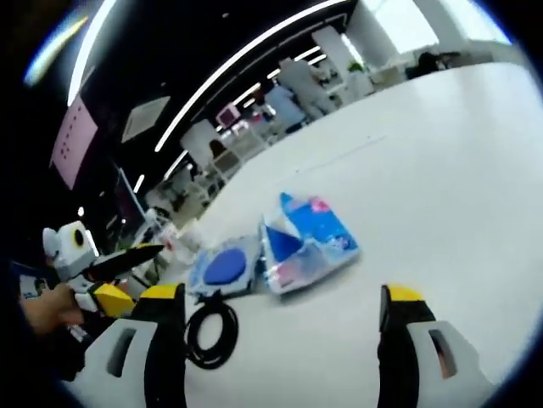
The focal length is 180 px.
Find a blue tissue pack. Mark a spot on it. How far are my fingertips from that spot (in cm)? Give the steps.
Where the fingertips would meet: pixel (295, 281), depth ≈ 12.8 cm
Blue tissue pack: pixel (306, 241), depth ≈ 16.0 cm
Ahead = object depth - fingertip depth = 16.0 - 12.8 = 3.2 cm
Right of the fingertips ≈ 1.3 cm
Down from the fingertips ≈ -2.5 cm
Straight-line distance = √(ahead² + right² + down²) = √(3.2² + 1.3² + (-2.5)²) = 4.3 cm
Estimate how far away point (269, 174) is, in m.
0.592
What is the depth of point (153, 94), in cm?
206.0
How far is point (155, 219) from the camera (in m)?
0.373
